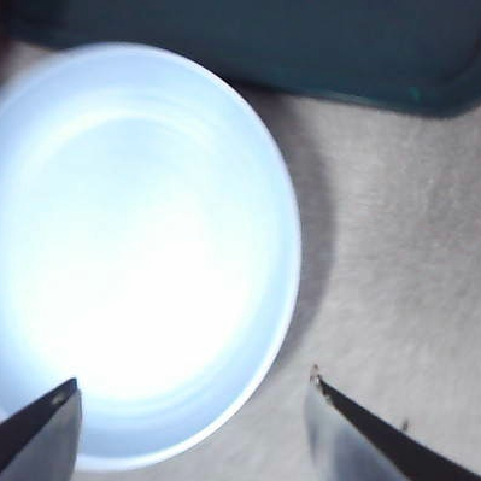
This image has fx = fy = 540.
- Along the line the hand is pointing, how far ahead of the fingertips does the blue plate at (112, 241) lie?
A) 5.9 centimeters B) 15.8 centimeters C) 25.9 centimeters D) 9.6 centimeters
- B
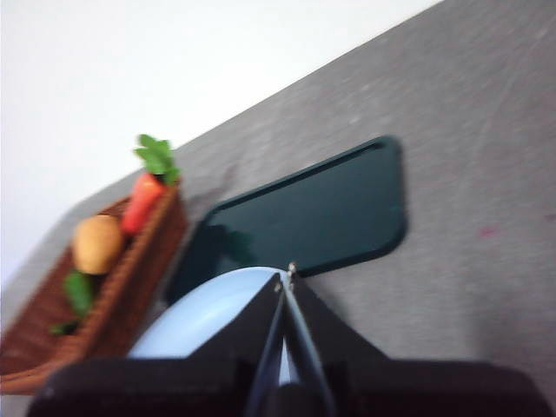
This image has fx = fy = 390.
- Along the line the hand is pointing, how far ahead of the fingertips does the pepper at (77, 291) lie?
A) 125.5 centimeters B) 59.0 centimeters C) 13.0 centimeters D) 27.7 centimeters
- D
